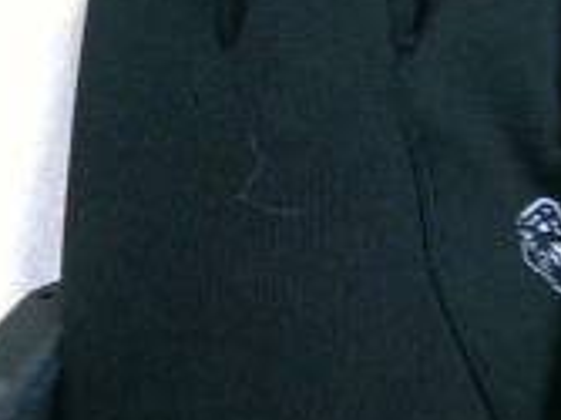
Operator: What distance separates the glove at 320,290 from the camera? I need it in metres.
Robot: 0.087
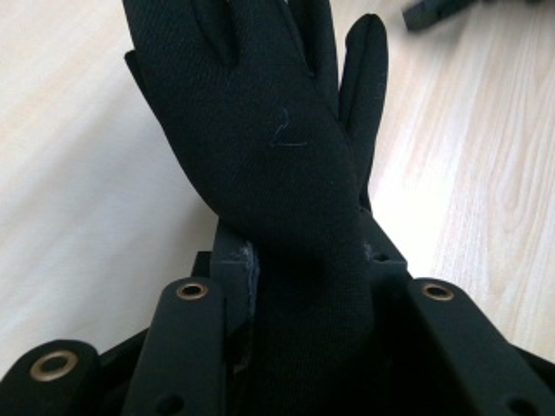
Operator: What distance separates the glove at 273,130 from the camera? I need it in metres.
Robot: 0.090
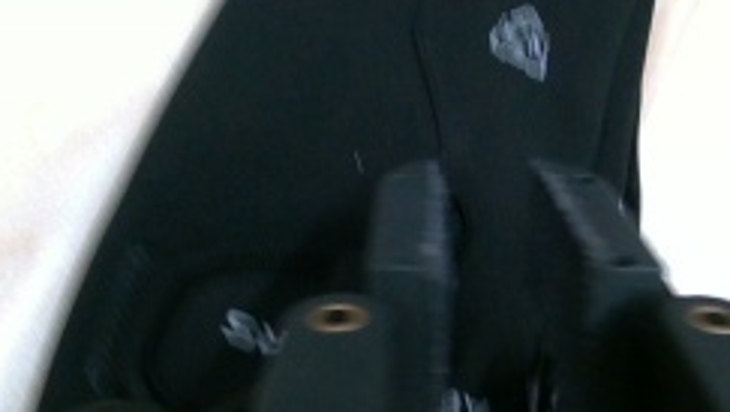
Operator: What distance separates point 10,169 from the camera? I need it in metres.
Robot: 0.155
